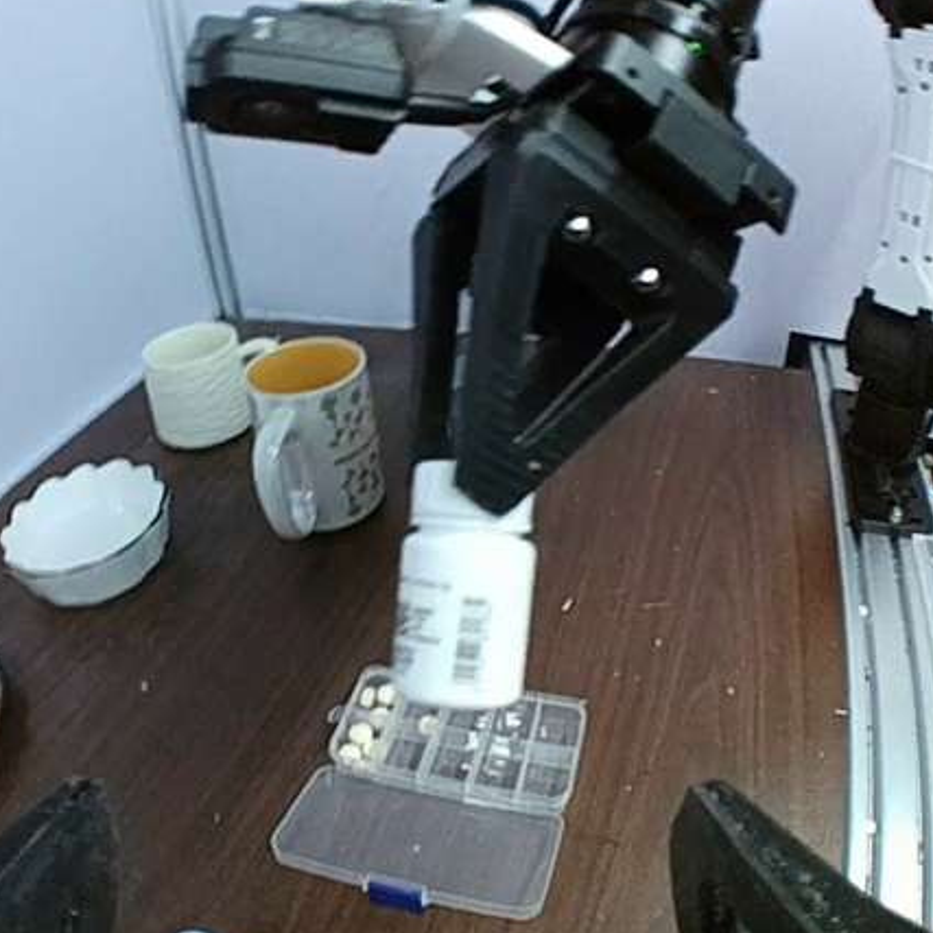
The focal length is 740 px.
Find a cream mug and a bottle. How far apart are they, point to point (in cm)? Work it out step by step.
Cream mug: pixel (317, 477), depth ≈ 50.8 cm
Bottle: pixel (468, 560), depth ≈ 16.9 cm
Gap across the image ≈ 6.8 cm
Depth gap = 50.8 − 16.9 = 33.9 cm
Distance = √(gap across the image² + depth gap²) = √(6.8² + 33.9²) = 34.6 cm
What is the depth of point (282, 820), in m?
0.348
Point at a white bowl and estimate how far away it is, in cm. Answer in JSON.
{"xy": [95, 525], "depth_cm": 55.7}
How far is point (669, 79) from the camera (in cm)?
14.6
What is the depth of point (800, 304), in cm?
68.4
